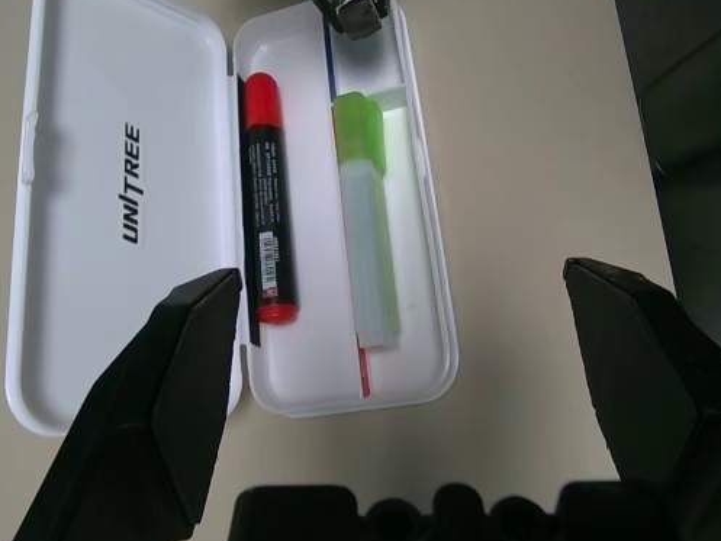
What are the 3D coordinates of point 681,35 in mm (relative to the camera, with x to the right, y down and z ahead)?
(552, -405, 970)

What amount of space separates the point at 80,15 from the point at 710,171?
422 mm

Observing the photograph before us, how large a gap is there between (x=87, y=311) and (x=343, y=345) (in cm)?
10.1

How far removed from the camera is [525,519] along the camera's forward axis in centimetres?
6.3

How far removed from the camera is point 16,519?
0.882 ft

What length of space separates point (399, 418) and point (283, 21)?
0.674 feet

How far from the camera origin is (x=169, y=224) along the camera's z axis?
0.798 ft

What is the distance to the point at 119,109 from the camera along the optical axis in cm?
24.1

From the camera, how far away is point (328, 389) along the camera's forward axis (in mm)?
242

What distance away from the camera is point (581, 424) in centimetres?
21.5

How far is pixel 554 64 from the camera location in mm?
252

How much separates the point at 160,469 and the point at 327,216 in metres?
0.19

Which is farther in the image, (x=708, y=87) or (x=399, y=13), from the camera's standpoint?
(x=708, y=87)

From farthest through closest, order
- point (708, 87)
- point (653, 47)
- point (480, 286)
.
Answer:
point (653, 47) → point (708, 87) → point (480, 286)

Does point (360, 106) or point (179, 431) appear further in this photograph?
point (360, 106)

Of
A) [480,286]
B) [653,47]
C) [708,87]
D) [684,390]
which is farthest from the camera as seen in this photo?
[653,47]

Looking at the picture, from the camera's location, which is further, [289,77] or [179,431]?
[289,77]

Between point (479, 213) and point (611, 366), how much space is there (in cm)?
15.0

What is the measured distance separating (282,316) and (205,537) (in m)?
0.10

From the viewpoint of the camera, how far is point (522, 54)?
0.26 meters

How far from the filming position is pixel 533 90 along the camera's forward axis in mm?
252

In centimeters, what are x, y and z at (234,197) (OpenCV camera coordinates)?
(-5.8, -3.4, 26.4)

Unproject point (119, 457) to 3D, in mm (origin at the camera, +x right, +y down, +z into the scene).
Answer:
(-32, 25, 76)
